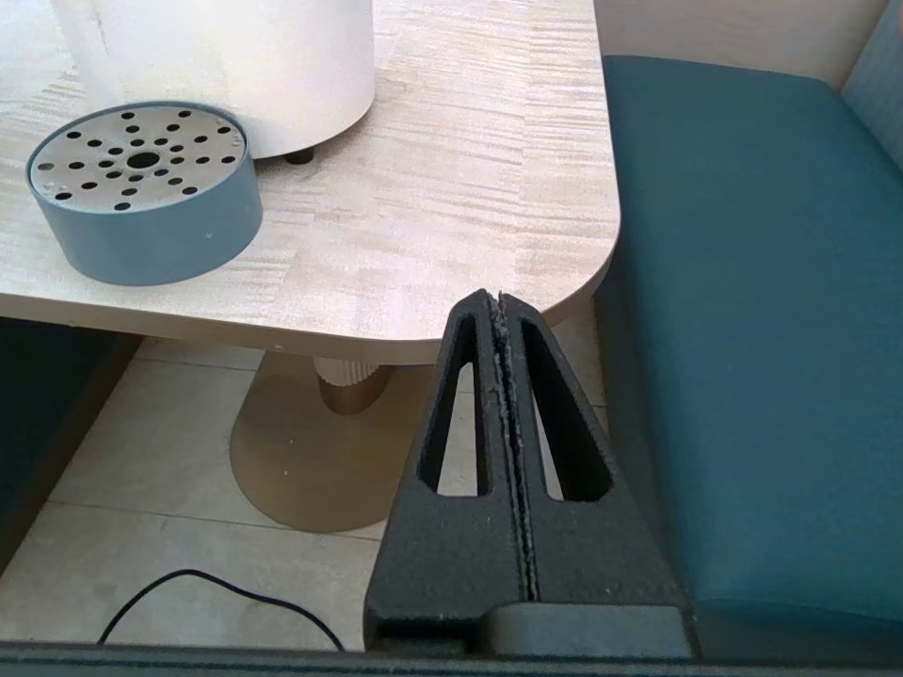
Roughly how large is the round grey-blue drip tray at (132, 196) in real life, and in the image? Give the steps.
Physical span ≈ 10.9 cm
Edge pixels: (45, 215), (254, 171)
Apparent span = sqrt((254 - 45)^2 + (215 - 171)^2) = 214 px
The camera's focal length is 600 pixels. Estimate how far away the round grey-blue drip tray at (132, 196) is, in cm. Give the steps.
Depth = focal length * physical span / apparent span = 600 * 10.9 / 214 = 30.6 cm
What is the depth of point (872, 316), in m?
0.683
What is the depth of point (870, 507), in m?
0.521
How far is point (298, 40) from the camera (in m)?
0.370
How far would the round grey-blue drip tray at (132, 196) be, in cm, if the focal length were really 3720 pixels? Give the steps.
Depth = focal length * physical span / apparent span = 3720 * 10.9 / 214 = 189.5 cm
